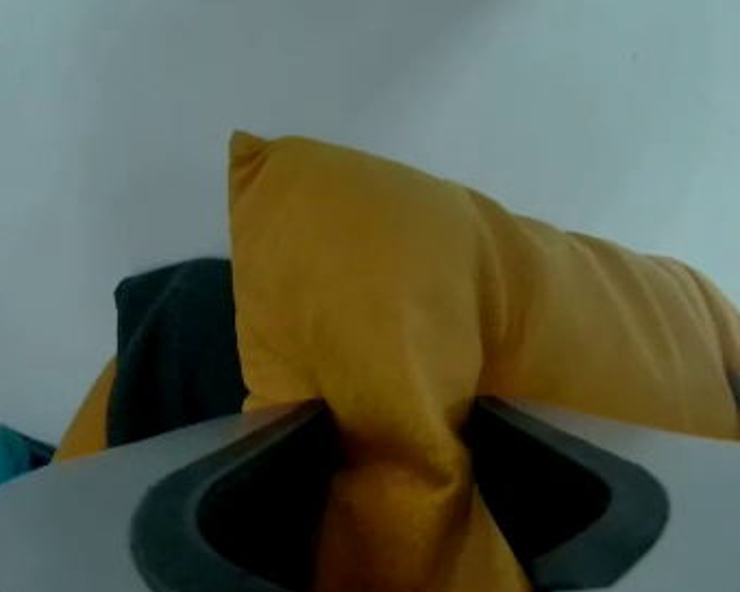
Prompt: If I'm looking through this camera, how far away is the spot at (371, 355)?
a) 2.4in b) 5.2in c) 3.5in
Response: c

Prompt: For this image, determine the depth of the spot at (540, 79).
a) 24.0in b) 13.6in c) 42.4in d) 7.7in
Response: d

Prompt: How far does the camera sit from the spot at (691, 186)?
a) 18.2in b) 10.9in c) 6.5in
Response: b

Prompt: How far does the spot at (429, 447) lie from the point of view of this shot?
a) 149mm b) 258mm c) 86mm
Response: c

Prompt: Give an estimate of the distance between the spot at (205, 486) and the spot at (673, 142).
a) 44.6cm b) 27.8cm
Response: a

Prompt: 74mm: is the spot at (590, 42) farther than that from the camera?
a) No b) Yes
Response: b

